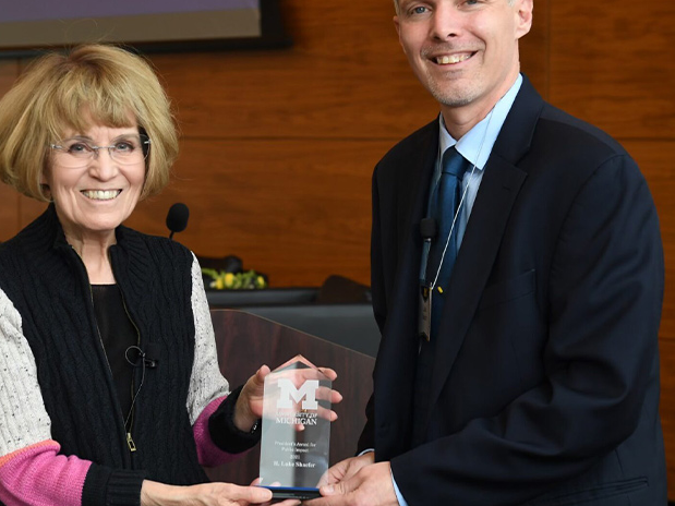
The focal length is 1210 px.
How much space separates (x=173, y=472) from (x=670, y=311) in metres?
3.32

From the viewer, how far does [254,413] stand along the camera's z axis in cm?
194

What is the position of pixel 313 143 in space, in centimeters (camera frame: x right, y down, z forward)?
(-12, -53, 581)

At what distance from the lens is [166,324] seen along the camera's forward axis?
1895 mm

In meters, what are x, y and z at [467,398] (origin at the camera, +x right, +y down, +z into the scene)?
(0.17, 0.19, 1.59)

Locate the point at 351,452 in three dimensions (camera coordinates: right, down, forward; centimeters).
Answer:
(3, 43, 265)

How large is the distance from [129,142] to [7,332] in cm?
35

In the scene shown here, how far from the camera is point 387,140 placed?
551 cm

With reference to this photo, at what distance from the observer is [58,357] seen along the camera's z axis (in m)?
1.78

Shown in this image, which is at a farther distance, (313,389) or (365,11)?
(365,11)

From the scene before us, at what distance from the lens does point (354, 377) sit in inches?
102

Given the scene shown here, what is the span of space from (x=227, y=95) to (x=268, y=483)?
449 cm

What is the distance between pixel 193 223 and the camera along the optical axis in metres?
6.28

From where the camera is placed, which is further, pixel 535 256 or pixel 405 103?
pixel 405 103

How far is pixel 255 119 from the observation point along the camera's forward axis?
6.01 meters

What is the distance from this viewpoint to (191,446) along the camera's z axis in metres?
1.91

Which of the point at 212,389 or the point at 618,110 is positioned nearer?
the point at 212,389

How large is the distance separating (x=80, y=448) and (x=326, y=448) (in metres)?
0.37

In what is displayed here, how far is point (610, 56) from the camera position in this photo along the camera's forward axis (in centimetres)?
482

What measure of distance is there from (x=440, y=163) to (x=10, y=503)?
80 centimetres

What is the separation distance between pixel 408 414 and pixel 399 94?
3.86 m

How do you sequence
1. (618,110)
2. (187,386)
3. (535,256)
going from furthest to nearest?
(618,110)
(187,386)
(535,256)

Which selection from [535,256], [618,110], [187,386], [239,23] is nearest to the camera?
[535,256]
